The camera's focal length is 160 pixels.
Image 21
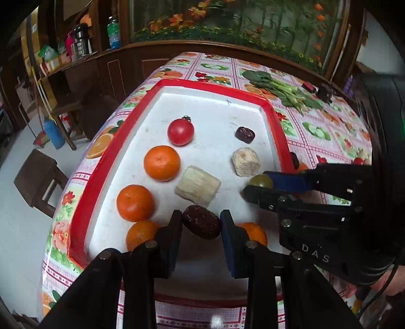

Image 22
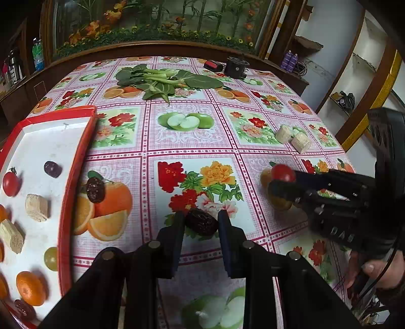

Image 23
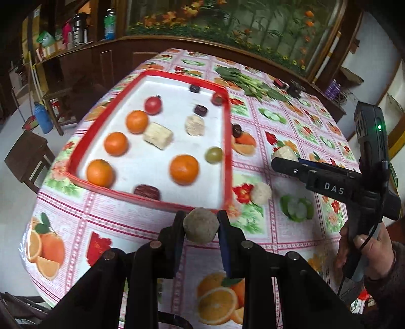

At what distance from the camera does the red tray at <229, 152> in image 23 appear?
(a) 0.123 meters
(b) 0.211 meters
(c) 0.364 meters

b

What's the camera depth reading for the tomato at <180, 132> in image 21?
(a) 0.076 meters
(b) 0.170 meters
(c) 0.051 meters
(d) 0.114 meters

b

